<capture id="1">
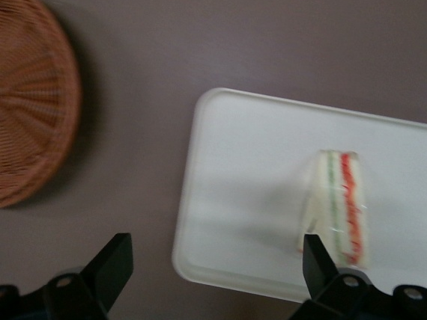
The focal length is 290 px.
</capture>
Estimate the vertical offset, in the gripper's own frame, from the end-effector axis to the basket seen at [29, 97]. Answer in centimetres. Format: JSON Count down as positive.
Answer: {"down_cm": -7.8}
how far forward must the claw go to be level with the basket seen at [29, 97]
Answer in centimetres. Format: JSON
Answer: {"answer_cm": 23.5}
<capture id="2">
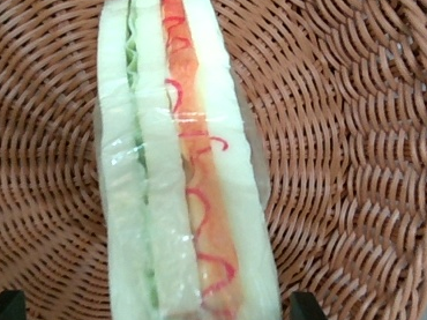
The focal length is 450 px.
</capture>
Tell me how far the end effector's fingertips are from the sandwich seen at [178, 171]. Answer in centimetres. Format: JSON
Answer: {"answer_cm": 5.2}
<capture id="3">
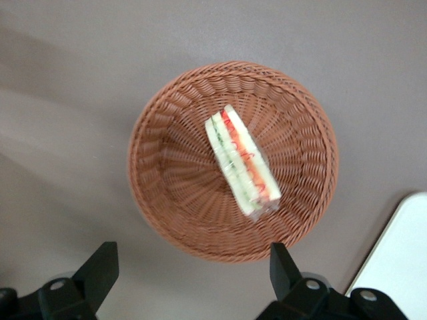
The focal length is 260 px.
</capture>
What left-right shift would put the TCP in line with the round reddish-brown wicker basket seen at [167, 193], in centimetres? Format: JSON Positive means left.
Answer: {"left_cm": 6.4}
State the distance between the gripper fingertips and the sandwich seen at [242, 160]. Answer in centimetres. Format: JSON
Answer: {"answer_cm": 16.7}
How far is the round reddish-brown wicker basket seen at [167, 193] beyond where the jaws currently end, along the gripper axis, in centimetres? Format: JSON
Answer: {"answer_cm": 24.9}
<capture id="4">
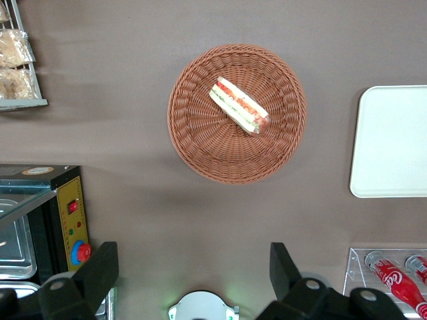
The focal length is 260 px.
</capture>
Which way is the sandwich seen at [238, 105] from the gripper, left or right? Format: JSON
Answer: {"answer": "right"}
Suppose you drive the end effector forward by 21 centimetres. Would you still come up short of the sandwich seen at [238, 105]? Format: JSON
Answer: {"answer": true}
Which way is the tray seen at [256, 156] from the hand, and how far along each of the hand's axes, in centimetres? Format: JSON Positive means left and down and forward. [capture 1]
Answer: {"left_cm": -3.2, "down_cm": 0.0, "forward_cm": 22.4}
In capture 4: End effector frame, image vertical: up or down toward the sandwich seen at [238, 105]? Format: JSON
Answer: {"answer": "up"}
